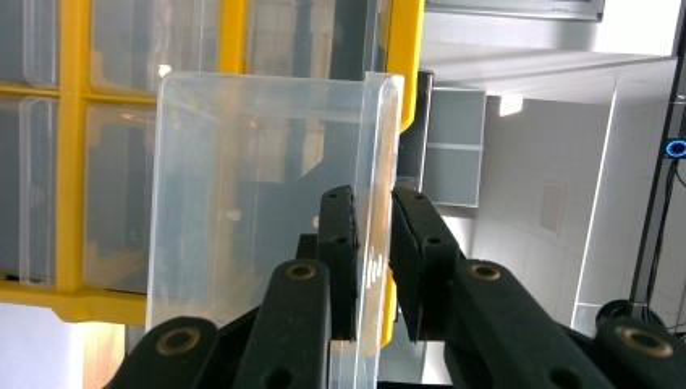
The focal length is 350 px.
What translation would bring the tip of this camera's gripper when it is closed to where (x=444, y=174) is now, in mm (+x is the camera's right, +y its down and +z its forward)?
(568, -120, 1871)

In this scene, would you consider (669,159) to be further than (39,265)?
Yes

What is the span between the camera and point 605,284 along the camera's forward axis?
5.964ft

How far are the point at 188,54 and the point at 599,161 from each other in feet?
6.966

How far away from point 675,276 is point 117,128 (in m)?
1.971

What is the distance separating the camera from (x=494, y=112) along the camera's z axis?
244.0cm

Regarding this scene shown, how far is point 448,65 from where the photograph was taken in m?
1.632

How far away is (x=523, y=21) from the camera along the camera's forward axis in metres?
1.338

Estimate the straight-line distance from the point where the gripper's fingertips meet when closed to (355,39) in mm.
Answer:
124

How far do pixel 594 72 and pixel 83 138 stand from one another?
1874 mm

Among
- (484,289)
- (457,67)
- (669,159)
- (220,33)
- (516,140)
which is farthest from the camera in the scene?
(516,140)

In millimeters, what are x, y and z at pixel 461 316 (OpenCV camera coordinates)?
(23, 23, 66)

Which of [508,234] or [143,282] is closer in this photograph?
[143,282]

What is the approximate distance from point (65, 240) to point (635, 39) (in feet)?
5.949

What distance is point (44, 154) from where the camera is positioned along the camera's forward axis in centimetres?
20.5

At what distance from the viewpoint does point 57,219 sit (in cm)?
21.0

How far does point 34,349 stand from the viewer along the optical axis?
322 millimetres

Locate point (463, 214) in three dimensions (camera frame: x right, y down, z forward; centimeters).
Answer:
(92.7, 15.5, 267.6)

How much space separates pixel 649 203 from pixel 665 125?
301mm

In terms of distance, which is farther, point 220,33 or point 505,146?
point 505,146

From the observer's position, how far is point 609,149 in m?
1.752

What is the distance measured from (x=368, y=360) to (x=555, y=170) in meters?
2.314

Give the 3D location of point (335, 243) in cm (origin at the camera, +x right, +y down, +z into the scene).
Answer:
(-0.1, 1.1, 7.7)

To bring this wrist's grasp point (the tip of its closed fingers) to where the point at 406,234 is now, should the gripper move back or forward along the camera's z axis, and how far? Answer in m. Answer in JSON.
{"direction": "back", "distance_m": 0.027}

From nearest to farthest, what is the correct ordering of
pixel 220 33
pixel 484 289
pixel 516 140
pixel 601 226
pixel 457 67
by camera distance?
1. pixel 484 289
2. pixel 220 33
3. pixel 457 67
4. pixel 601 226
5. pixel 516 140

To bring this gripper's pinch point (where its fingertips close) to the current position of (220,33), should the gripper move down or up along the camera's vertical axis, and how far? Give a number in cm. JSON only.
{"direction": "up", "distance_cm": 9.8}

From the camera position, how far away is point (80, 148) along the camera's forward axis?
209 mm
